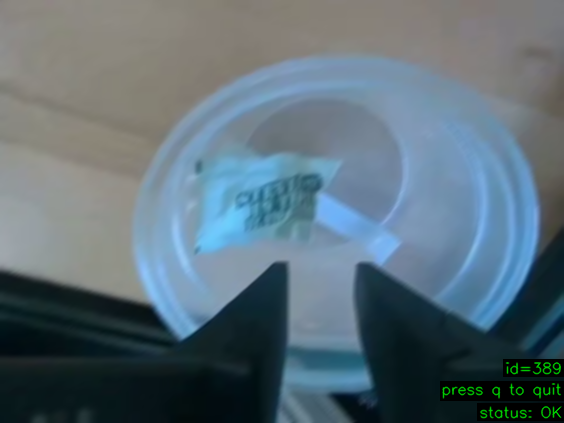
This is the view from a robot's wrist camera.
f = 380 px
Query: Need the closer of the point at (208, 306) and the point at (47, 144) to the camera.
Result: The point at (47, 144)
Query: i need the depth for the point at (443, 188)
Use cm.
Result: ~14.1 cm
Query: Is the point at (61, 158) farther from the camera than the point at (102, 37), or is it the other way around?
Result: The point at (61, 158)
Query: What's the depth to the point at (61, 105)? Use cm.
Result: ~13.5 cm
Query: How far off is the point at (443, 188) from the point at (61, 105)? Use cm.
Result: ~14.2 cm
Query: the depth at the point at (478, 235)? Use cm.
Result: ~14.5 cm
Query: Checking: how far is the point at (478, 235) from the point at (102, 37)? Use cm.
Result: ~15.1 cm
